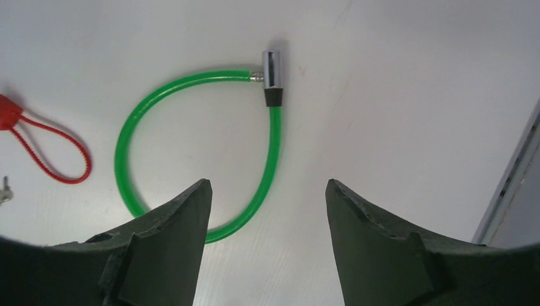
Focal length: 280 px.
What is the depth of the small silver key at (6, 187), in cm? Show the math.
Physical span ≈ 3.4 cm
Edge pixels: (6, 176), (6, 201)
Span in the image = 201 - 176 = 25 px
Depth = focal length · physical span / span in the image = 280 · 3.4 / 25 = 38.1 cm
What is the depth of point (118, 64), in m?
0.317
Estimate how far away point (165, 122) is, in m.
0.324
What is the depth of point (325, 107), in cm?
30.7
